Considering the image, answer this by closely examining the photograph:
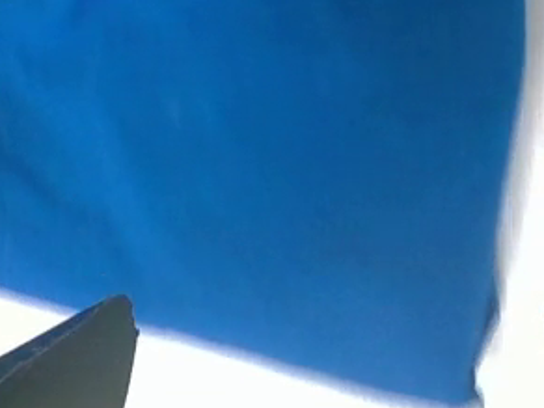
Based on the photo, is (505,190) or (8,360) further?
(505,190)

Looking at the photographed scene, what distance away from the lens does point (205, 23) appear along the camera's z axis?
0.728ft

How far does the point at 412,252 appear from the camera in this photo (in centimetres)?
21.8

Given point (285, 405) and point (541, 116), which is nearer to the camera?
point (541, 116)

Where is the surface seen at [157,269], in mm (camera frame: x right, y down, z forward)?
(-40, 23, 265)

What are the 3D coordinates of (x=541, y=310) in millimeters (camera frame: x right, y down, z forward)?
(85, 34, 222)

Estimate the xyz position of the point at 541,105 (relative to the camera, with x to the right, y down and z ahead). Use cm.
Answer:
(7.6, -2.8, 19.8)

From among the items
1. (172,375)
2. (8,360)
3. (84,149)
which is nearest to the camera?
(8,360)

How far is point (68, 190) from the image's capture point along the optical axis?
0.28 metres

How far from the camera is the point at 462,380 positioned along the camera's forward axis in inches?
8.85

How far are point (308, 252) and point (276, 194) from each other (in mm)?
21

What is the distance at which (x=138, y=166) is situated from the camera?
253 mm

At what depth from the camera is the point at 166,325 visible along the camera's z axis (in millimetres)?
273

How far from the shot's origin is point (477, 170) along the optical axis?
203 mm

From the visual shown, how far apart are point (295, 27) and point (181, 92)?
0.144 feet

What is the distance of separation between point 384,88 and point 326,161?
2.8 cm

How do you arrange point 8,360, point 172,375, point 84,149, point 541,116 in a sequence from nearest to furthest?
1. point 8,360
2. point 541,116
3. point 84,149
4. point 172,375

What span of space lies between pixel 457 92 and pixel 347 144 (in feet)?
0.12

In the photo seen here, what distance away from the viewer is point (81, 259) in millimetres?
285

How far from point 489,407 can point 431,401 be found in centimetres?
2.7

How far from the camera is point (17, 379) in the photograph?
0.337 feet

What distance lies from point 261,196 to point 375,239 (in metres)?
0.04

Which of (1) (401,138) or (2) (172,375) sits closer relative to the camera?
(1) (401,138)
